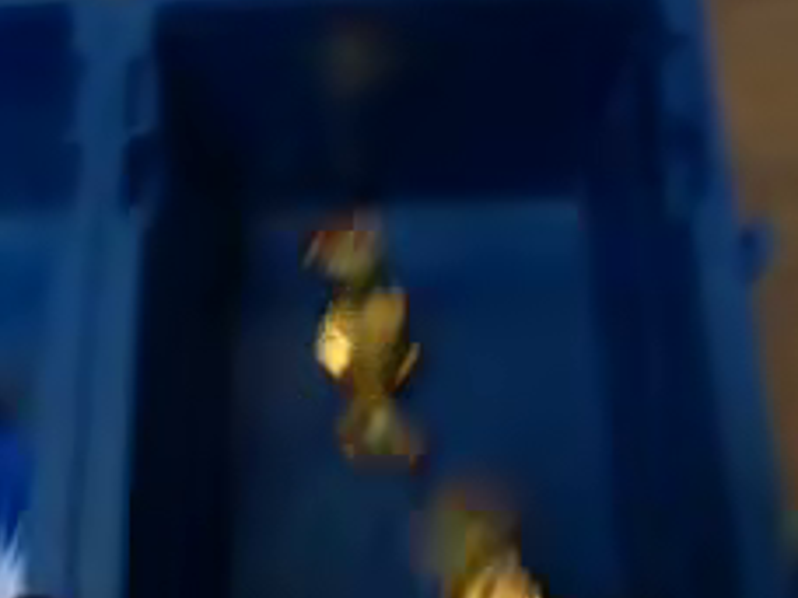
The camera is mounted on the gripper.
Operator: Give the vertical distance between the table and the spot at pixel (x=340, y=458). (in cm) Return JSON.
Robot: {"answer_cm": 0.0}
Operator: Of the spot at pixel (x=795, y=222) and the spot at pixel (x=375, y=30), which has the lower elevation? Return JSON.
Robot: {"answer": "spot at pixel (x=795, y=222)"}
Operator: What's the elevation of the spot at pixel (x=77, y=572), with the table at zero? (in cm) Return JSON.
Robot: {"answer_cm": 8.2}
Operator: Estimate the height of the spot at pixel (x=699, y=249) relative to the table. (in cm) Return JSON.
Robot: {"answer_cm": 8.2}
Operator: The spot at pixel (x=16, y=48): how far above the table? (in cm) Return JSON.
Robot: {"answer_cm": 6.8}
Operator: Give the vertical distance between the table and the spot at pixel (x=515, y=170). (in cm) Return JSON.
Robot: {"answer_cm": 1.8}
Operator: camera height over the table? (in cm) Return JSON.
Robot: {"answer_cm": 24.4}
